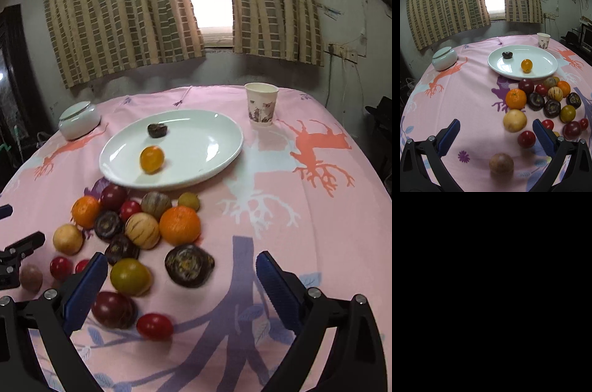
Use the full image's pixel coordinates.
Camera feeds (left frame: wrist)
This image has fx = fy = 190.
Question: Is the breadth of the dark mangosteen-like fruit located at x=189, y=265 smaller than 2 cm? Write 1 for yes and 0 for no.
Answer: 0

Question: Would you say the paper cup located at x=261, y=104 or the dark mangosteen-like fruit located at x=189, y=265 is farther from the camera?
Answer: the paper cup

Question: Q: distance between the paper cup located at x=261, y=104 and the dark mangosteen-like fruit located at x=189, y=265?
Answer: approximately 0.327 m

